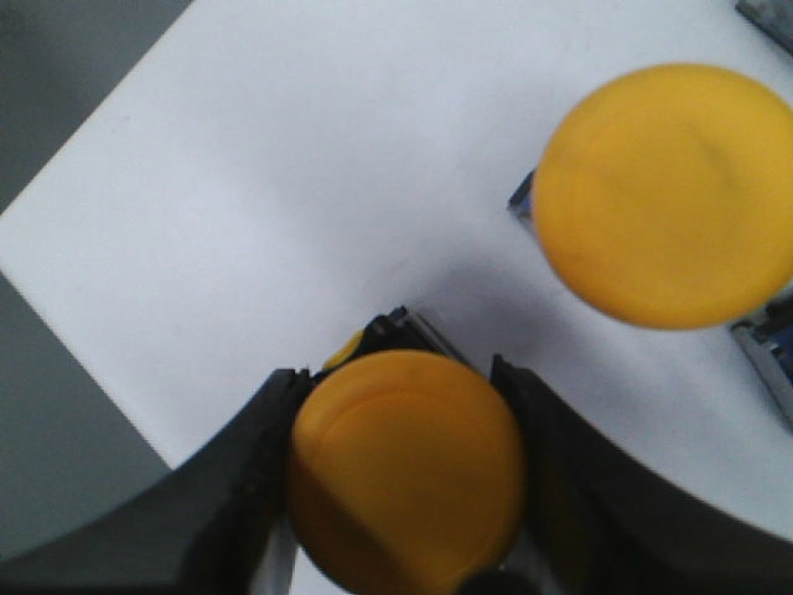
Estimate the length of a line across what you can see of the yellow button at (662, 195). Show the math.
Physical span ≈ 3.7 cm
Endpoints: (662, 66), (662, 327)
Apparent span = 327 - 66 = 261 px
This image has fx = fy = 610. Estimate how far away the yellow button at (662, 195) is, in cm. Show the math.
Distance = focal length * physical span / apparent span = 610 * 3.7 / 261 = 8.6 cm
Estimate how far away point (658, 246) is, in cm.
8.6
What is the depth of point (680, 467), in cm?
16.0
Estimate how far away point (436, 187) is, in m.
0.165
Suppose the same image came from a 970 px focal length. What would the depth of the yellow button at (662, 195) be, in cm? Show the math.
Distance = focal length * physical span / apparent span = 970 * 3.7 / 261 = 13.8 cm
